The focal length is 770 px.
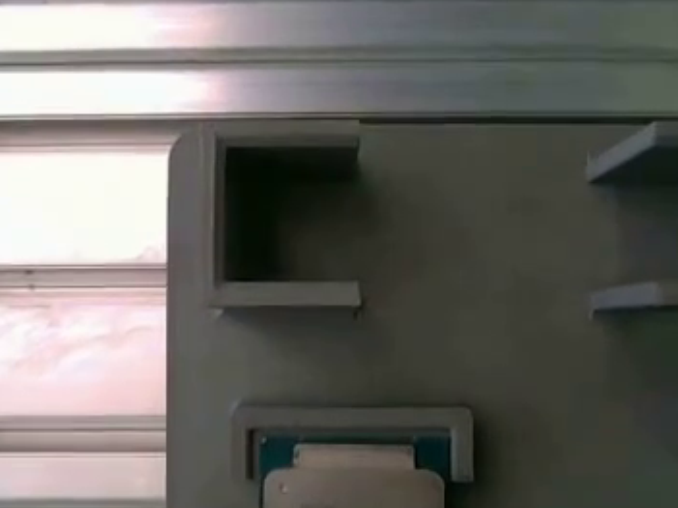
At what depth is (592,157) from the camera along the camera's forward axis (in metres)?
0.200

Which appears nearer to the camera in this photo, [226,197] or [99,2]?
[226,197]

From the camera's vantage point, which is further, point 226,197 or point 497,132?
point 497,132

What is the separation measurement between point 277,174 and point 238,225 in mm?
18

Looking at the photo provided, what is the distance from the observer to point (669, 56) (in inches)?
8.29

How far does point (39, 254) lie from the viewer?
20.1cm

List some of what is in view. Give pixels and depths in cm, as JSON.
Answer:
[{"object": "grey fixture plate", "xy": [572, 408], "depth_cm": 19.4}]

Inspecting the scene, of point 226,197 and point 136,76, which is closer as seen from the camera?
point 226,197

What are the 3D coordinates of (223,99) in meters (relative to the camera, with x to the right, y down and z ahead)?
(-0.031, -0.041, 0.206)

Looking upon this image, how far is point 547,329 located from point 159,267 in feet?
0.334

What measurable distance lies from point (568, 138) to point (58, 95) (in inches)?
5.31

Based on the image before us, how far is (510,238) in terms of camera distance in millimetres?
198

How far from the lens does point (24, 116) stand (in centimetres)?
20.5

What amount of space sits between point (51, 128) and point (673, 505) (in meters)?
0.190

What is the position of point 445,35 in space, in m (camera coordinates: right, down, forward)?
(0.028, -0.058, 0.210)

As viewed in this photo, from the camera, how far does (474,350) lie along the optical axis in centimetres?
19.5

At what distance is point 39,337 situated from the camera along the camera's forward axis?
0.654 ft

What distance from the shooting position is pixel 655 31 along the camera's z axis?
0.211 meters
